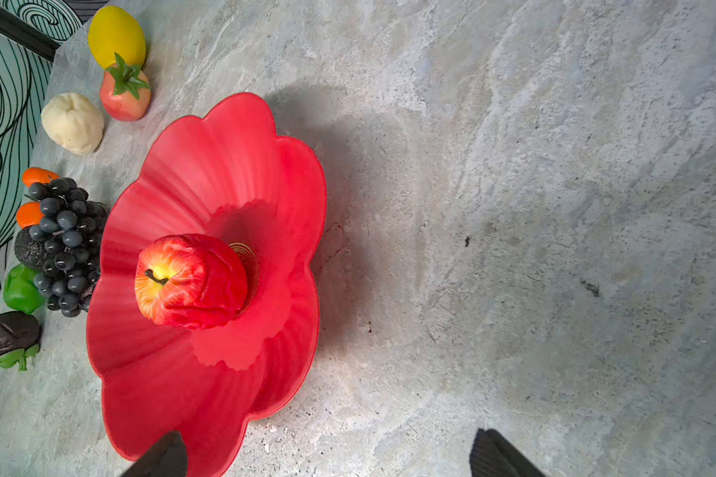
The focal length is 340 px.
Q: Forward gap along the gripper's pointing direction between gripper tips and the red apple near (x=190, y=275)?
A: approximately 131 millimeters
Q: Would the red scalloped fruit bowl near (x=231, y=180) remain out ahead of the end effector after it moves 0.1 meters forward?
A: yes
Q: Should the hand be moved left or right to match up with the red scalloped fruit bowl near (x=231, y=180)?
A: left
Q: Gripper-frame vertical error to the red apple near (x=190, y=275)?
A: down: 22 millimeters
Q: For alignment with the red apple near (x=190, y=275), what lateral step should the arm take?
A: left: 88 millimeters
